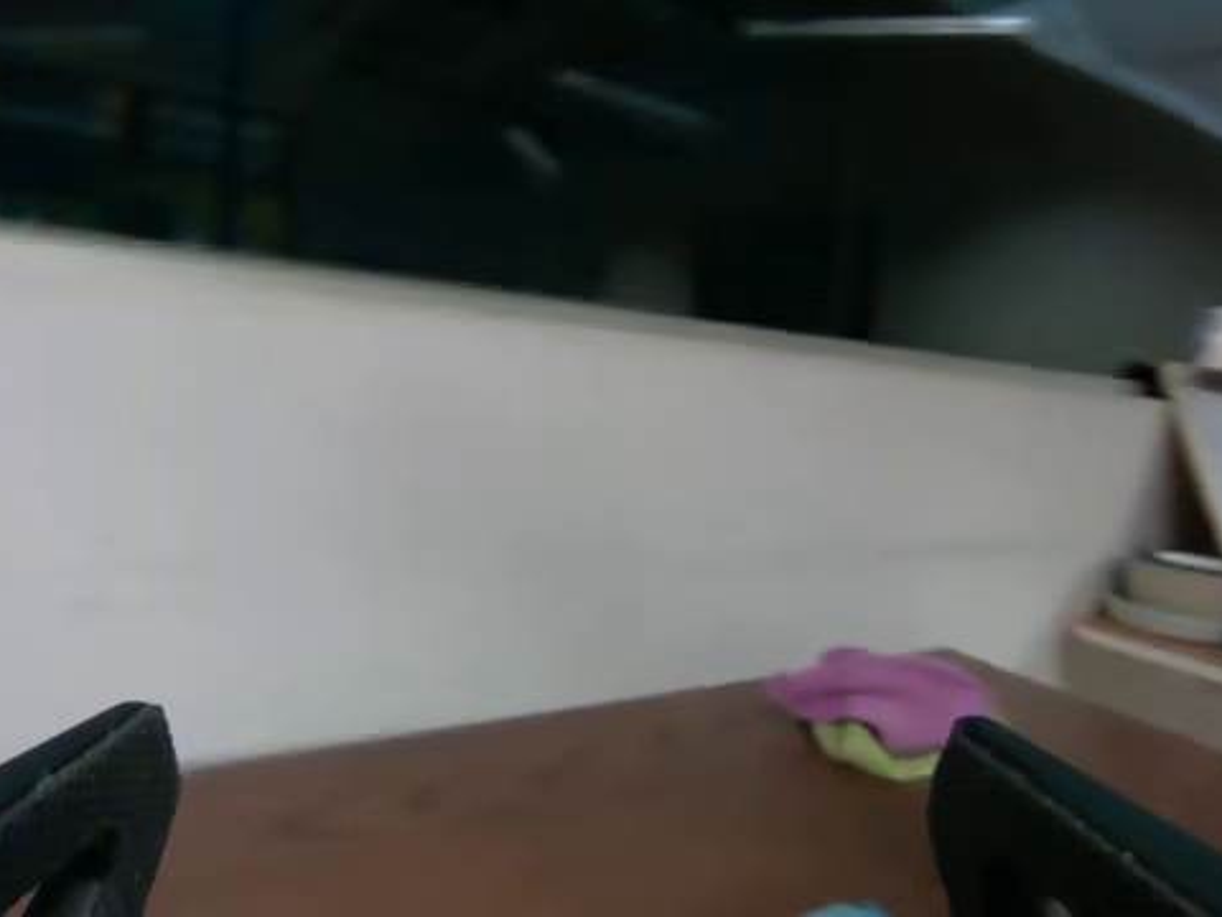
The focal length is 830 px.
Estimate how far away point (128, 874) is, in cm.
8.6
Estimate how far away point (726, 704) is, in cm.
83.2
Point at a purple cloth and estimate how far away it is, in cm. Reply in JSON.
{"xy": [907, 696], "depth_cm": 77.7}
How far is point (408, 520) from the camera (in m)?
0.705
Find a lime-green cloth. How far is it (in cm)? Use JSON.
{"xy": [843, 737], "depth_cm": 72.0}
